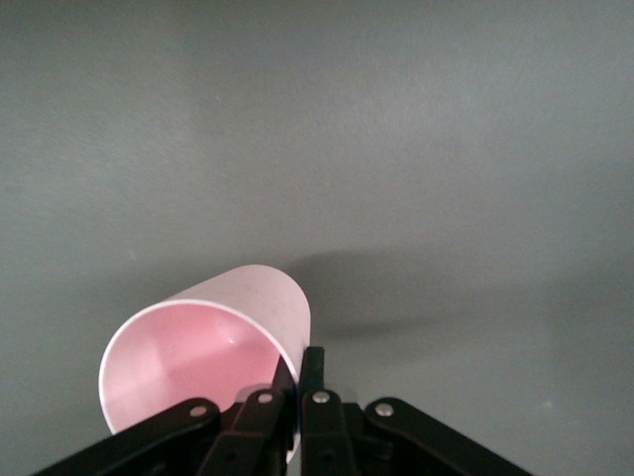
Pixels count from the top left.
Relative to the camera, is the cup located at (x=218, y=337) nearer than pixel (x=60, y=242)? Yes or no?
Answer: yes
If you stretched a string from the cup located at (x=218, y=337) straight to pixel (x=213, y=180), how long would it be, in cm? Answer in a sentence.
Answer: Measured in 3D, the distance from the cup located at (x=218, y=337) to pixel (x=213, y=180) is 9.6 cm.
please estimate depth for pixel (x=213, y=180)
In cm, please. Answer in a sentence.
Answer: The distance between the lens and pixel (x=213, y=180) is 24.1 cm.
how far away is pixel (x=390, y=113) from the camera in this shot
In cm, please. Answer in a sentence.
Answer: Pixel (x=390, y=113) lies at roughly 23.4 cm from the camera.
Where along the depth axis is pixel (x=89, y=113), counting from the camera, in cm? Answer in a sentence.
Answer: Pixel (x=89, y=113) sits 23.4 cm from the camera.
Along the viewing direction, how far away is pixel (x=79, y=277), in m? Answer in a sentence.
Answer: From the viewpoint of this photo, pixel (x=79, y=277) is 0.251 m away.
